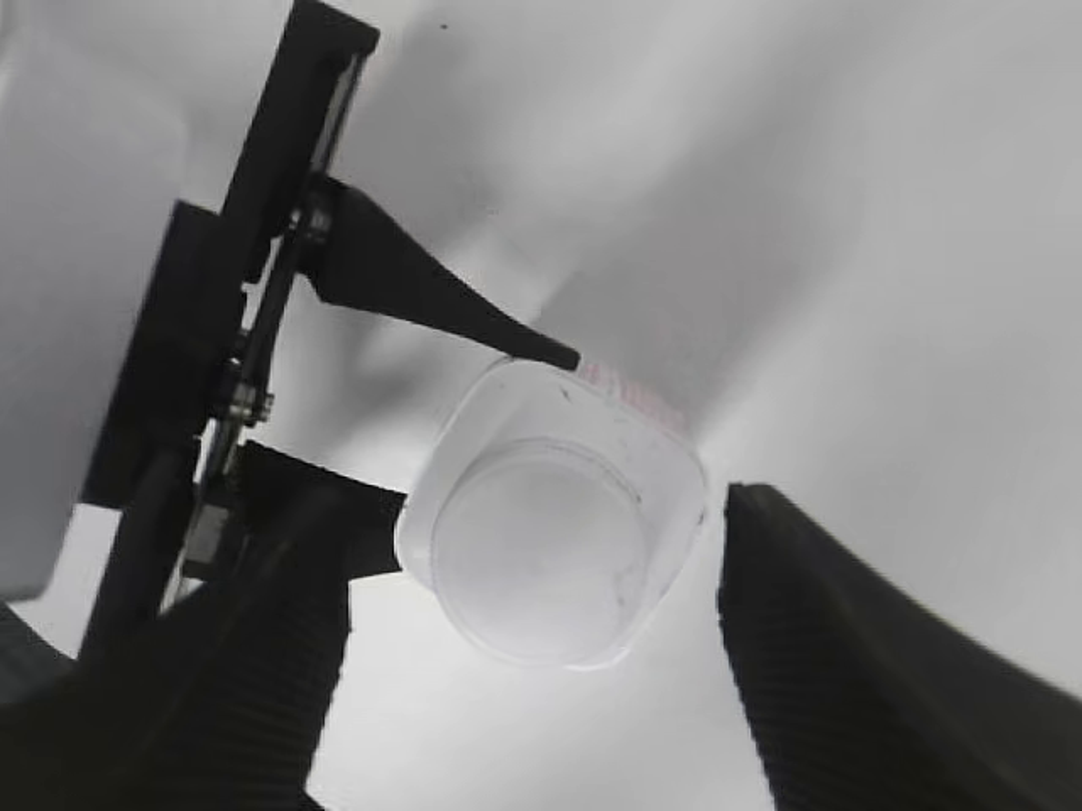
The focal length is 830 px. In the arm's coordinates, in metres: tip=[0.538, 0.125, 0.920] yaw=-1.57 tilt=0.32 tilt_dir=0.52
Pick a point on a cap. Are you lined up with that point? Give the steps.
Cap: pixel (538, 548)
Spot straight below the gripper: (559, 495)
Gap right in the image ≈ -0.004 m
Gap up in the image ≈ -0.010 m
Image right, in the arm's axes = (cos(yaw), sin(yaw)) = (cos(-1.57), sin(-1.57)) = (0.001, -1.000)
Image up, in the arm's axes = (-sin(yaw), cos(yaw)) = (1.000, 0.001)
Move = gap right × image right + gap up × image up = -0.004 × (0.001, -1.000) + (-0.010) × (1.000, 0.001) = (-0.010, 0.004) m
Goal = tip + move = (0.538, 0.125) + (-0.010, 0.004) = (0.528, 0.129) m
Length of the move = √((-0.010)² + 0.004²) = 0.011 m
Lined up (within 0.02 m)? 0.011 < 0.02, so yes
